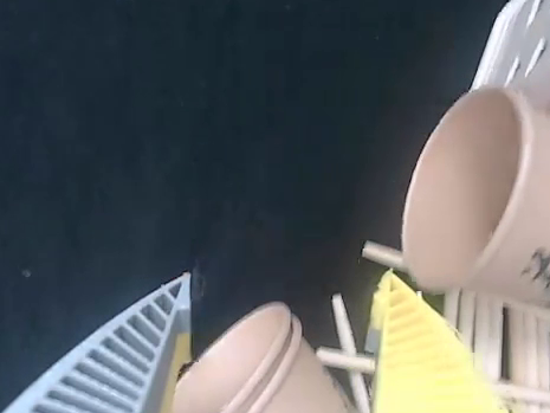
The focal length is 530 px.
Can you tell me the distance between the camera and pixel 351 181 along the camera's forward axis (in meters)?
0.250

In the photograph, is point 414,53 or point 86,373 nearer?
point 86,373

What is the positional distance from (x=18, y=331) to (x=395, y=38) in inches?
8.68

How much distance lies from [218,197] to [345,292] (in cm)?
7.3

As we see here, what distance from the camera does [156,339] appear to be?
10.6cm

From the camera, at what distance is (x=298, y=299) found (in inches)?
9.53

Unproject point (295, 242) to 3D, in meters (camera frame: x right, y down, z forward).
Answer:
(0.009, 0.016, 0.245)

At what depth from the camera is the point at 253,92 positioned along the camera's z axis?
0.254 meters

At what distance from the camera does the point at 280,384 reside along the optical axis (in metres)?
0.173

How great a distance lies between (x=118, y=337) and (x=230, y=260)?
0.137 meters

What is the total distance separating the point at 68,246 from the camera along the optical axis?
0.241m

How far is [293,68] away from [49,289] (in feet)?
0.499

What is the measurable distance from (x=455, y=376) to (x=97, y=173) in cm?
19.4

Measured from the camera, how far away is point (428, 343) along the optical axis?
0.347 feet

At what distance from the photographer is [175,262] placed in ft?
0.793

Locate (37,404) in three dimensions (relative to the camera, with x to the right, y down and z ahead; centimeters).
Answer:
(-3.8, 3.2, 8.5)

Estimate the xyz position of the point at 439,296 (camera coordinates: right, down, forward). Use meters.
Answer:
(0.075, 0.041, 0.246)

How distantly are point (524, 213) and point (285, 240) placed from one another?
0.353 feet

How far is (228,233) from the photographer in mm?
245
